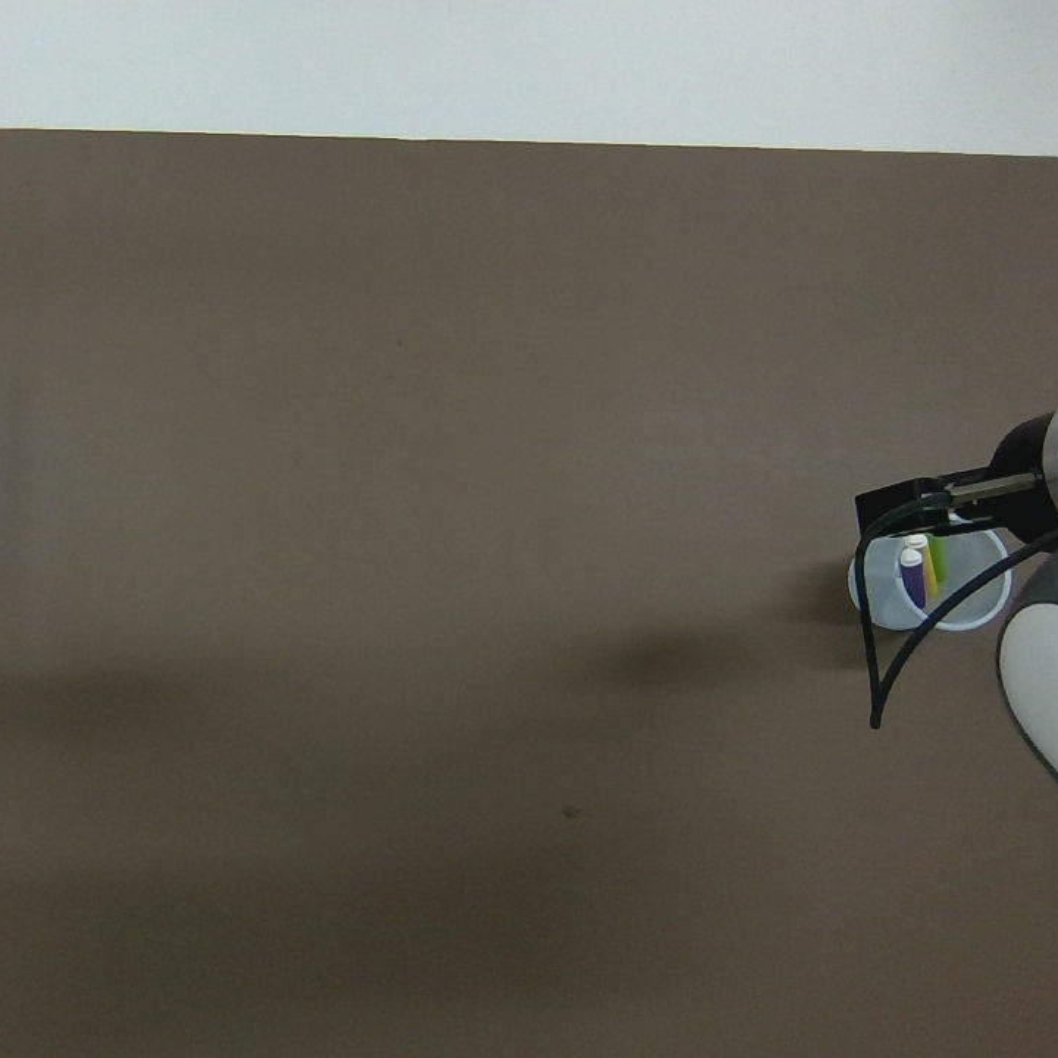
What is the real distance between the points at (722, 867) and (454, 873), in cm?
22.5
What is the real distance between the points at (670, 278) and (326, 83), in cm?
36.9
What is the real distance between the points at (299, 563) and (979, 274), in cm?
67.7
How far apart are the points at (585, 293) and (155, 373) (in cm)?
39.7
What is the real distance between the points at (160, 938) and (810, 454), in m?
0.69
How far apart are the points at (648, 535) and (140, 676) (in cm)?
45.8
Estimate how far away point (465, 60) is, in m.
0.95
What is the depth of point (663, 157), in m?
0.93
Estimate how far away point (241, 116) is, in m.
0.93
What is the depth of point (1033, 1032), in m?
0.83
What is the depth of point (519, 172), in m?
0.93
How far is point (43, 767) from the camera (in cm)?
84.8
